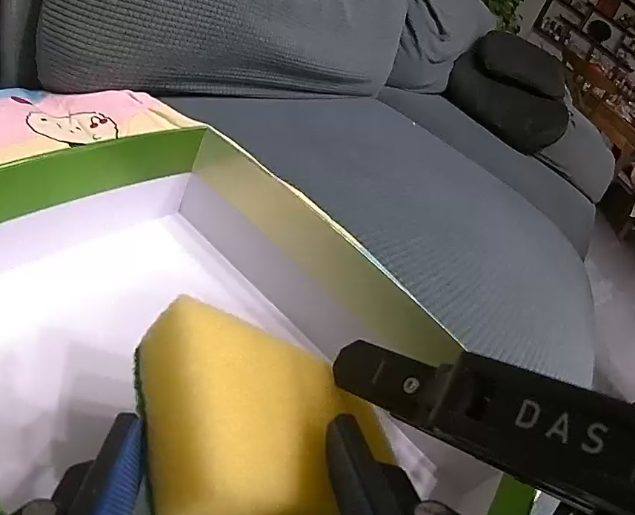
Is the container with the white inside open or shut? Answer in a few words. open at the top
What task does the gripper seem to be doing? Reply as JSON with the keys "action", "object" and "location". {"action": "picking up or putting down", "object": "yellow sponge", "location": "open box"}
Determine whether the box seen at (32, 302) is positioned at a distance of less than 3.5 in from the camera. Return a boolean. false
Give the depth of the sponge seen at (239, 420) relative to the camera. 3.9 in
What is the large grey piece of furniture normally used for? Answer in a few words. sitting or lounging
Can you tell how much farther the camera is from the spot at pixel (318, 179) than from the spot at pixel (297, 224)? 8.2 in
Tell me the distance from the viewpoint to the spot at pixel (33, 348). 7.2 in
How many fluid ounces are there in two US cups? Two US cups hold 16 US fluid ounces.
